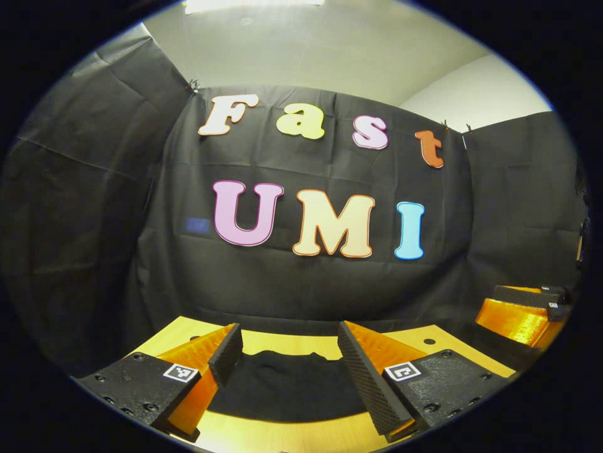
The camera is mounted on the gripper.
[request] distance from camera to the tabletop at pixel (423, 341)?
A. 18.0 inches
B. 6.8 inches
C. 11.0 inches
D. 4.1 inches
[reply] A
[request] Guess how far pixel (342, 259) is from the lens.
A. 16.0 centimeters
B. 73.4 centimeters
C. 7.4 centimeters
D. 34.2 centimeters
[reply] B
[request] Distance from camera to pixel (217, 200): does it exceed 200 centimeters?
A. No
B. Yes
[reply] A
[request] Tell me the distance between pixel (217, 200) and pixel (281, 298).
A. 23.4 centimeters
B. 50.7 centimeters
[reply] B
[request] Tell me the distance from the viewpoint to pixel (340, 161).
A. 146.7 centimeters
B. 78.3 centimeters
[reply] B
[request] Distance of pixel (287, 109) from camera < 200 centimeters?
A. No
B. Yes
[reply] B
